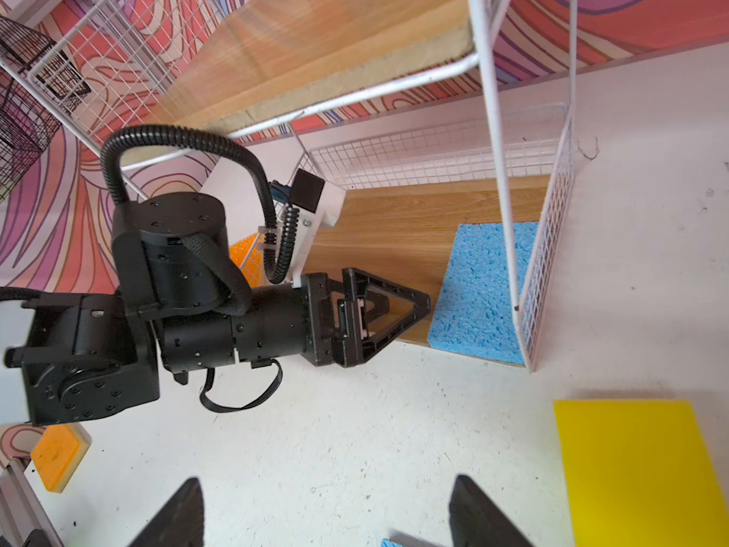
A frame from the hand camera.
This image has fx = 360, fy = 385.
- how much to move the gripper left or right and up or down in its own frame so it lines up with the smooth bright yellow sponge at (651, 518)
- Right 18.3 cm and down 10.3 cm.
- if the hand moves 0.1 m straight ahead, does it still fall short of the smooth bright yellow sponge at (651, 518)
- No.
